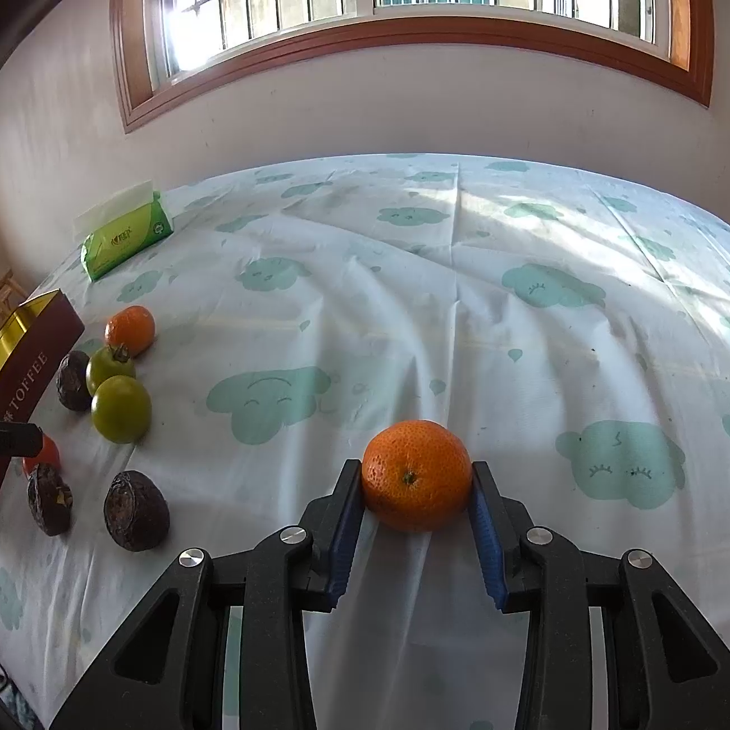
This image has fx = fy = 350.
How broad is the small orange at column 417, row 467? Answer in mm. The small orange at column 417, row 467 has a width of 35 mm.
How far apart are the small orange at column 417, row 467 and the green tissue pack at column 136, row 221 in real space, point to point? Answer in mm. The 3D distance between the small orange at column 417, row 467 and the green tissue pack at column 136, row 221 comes to 449 mm.
